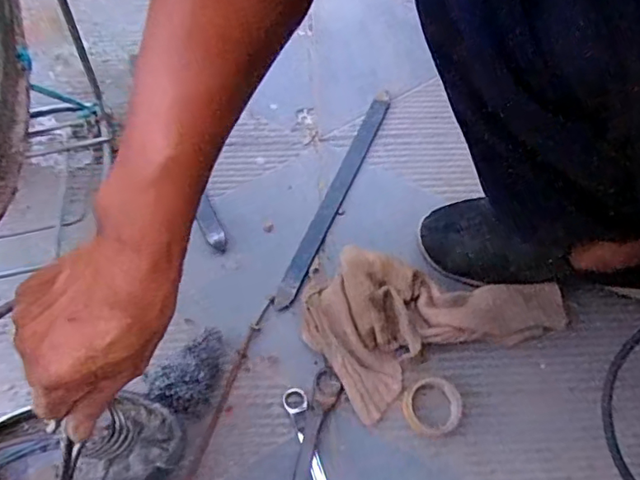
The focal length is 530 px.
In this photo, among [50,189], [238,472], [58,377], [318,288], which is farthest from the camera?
[50,189]

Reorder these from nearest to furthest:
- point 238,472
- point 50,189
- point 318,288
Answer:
point 238,472 → point 318,288 → point 50,189

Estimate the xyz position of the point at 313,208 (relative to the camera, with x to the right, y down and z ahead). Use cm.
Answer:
(-0.7, -3.5, 58.7)

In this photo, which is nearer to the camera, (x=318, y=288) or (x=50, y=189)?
(x=318, y=288)

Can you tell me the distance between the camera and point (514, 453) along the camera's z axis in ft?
1.578

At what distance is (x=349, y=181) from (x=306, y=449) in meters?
0.284

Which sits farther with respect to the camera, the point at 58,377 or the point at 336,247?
the point at 336,247

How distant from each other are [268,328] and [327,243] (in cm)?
11.0

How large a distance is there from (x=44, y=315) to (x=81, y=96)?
0.429m

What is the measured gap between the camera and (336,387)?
0.501m

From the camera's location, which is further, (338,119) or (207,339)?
(338,119)

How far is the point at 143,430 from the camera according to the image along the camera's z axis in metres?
0.412

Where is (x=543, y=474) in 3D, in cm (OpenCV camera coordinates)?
(19.8, 20.8, 47.3)

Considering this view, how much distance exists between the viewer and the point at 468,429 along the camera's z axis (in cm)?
49.0

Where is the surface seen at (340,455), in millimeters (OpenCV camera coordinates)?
(18, 194, 479)

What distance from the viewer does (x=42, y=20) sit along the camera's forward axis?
653 millimetres

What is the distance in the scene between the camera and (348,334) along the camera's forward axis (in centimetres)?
50.4

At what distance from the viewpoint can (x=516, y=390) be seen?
50.3 cm

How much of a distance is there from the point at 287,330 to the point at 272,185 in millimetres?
167

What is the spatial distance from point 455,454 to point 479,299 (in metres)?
0.143

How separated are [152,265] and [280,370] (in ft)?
0.833

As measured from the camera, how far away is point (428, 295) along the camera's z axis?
507 millimetres

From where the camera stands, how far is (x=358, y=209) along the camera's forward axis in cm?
58.2
